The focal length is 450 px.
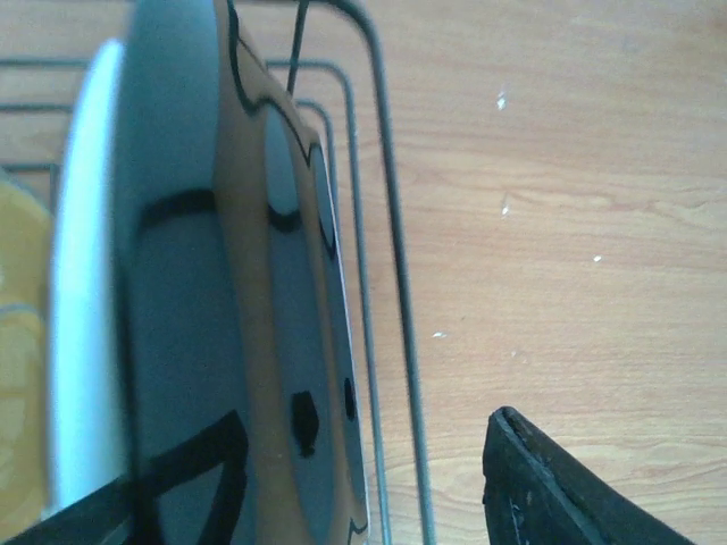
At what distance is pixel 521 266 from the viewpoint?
0.996 feet

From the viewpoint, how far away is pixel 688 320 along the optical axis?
32.6 centimetres

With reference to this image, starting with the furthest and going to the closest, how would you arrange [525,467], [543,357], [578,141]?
1. [578,141]
2. [543,357]
3. [525,467]

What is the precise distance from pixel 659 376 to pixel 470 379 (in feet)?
0.48

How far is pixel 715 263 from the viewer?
1.101ft

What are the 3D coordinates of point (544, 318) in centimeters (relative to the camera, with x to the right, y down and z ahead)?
(12.4, 3.3, 30.3)

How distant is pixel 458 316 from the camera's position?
11.45 inches

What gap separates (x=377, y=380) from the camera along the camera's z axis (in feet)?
0.91

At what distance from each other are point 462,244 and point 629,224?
5.26 inches

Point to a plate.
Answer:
(193, 317)

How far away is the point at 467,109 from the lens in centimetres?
30.8

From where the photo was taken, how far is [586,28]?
0.34 meters

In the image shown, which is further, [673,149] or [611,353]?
[673,149]

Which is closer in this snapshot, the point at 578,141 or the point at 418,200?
the point at 418,200

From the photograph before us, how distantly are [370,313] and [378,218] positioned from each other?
2.41 inches

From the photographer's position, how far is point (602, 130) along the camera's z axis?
12.92 inches

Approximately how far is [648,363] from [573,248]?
100 millimetres

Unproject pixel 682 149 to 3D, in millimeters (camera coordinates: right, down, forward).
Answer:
(247, -94, 341)
